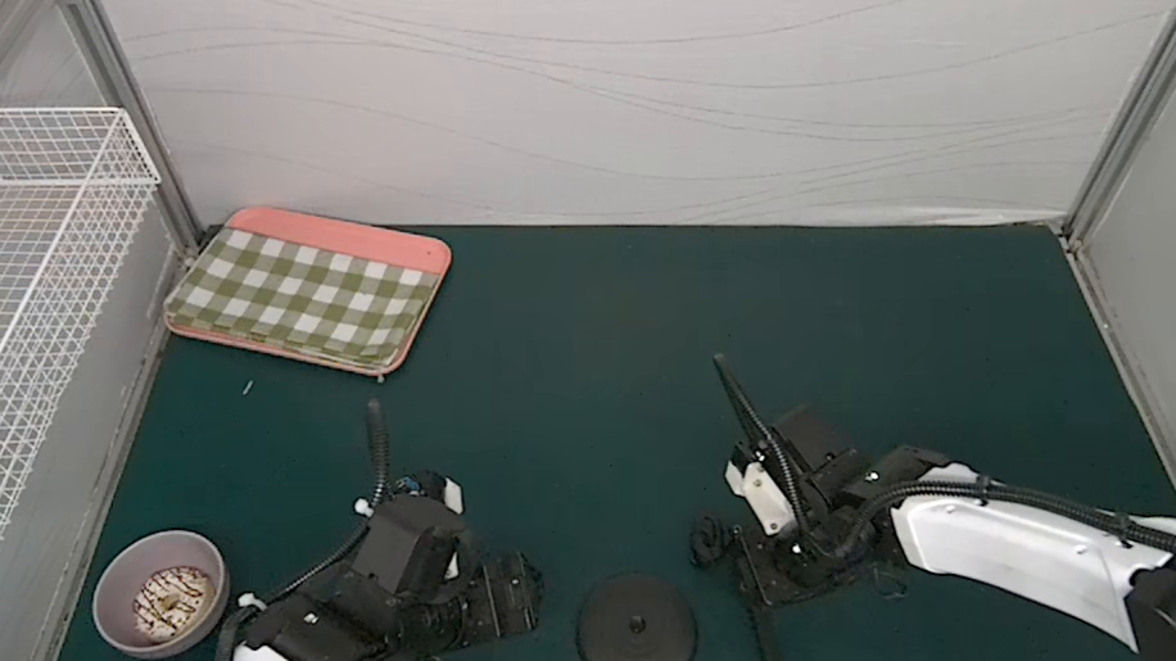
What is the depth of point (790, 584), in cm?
80.4
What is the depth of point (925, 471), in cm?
65.3
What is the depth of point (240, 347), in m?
1.11
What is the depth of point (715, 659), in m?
0.89
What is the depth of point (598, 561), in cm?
93.1
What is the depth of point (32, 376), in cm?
64.8
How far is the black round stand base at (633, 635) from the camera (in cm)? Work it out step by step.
Endpoints: (571, 635), (695, 635)
True size ≈ 11.6 cm
Apparent size = 695 - 571 = 124 px
Focal length ≈ 940 px
Distance = focal length × true size / apparent size = 940 × 11.6 / 124 = 87.9 cm
